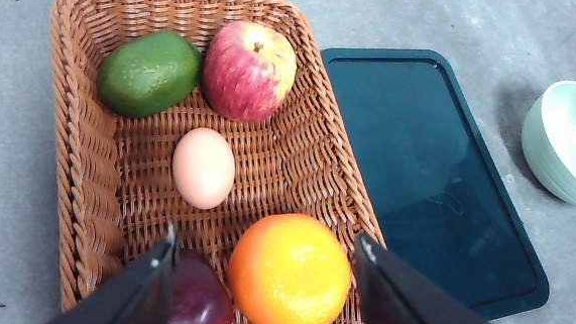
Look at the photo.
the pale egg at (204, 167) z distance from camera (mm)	314
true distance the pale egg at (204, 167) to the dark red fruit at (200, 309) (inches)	3.8
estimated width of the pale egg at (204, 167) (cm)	4.4
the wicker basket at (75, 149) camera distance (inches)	10.8
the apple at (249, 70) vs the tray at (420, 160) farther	tray
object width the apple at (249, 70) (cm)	6.9
